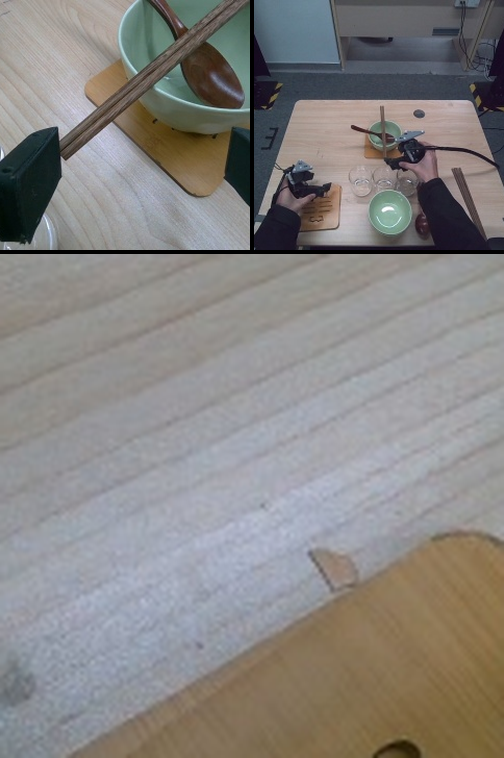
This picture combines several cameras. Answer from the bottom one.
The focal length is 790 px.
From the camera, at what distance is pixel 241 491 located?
144mm

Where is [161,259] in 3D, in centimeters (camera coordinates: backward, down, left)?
(-16.4, -5.1, 1.9)

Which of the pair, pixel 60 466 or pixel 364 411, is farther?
pixel 364 411

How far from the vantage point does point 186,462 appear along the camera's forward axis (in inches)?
5.67

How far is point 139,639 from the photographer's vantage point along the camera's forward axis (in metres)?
0.13

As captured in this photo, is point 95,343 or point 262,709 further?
point 95,343

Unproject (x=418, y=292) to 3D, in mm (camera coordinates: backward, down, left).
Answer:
(-178, -47, -35)

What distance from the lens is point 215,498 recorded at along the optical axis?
0.467 ft

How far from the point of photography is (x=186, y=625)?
0.428 feet

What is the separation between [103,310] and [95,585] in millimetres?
58

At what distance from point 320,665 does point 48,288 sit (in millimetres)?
90

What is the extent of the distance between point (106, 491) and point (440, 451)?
6.6cm

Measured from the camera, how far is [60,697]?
0.393 ft

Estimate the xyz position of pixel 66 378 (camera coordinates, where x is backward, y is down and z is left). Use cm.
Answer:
(-14.5, -2.4, 3.5)

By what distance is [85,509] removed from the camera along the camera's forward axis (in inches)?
5.31

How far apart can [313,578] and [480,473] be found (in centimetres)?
4.3

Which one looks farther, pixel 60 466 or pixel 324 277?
pixel 324 277

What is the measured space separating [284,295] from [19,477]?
7.0cm

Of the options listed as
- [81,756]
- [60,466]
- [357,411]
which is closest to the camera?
[81,756]

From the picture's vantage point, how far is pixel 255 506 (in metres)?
0.14

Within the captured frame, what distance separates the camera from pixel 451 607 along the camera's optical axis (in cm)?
13.5

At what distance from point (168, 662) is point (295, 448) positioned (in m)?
0.05

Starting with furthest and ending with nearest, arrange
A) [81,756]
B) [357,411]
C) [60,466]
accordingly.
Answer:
[357,411] → [60,466] → [81,756]
